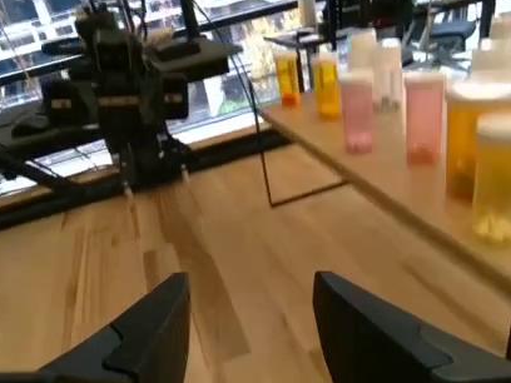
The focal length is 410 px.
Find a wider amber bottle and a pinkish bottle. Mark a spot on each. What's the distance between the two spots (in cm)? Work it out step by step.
Wider amber bottle: at (482, 94), depth ~ 20.7 cm
Pinkish bottle: at (357, 79), depth ~ 31.4 cm
Offset across the image ~ 5.2 cm
Depth offset = 31.4 - 20.7 = 10.7 cm
Total distance = sqrt(offset across the image**2 + depth offset**2) = sqrt(5.2**2 + 10.7**2) = 11.9 cm
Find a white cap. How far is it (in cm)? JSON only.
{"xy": [502, 128], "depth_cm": 18.2}
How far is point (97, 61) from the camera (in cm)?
53.0
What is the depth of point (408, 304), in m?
0.38
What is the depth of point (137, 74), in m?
0.55
